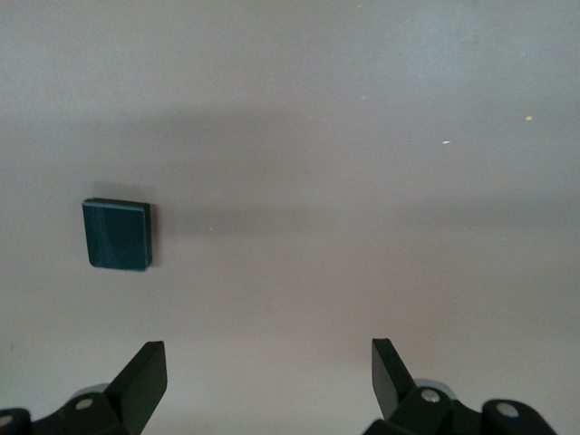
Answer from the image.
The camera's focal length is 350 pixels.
- Find the depth of the point located at (118, 234). Give it in cm. Digits only.
= 40.1
- Seen from the camera, which is farther off, the spot at pixel (10, 181) or the spot at pixel (484, 80)?
= spot at pixel (10, 181)
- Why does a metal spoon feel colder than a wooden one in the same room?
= Metal conducts heat away from your hand faster than wood does.
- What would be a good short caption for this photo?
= Dark block near an open gripper
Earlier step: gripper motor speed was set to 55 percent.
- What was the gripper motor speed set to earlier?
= 55 percent
- Does the spot at pixel (514, 108) lie farther from the camera than the spot at pixel (566, 391)? (Y/N)
= N
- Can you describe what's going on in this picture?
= A small dark teal block with a squarish shape sits on a plain, light greyish surface. Two black gripper fingers reach in from the bottom of the view, apart from each other and not holding anything. A few tiny specks are scattered on the surface.
- Quick one: depth of the spot at pixel (439, 148) (cm)? Digits only.
= 36.9
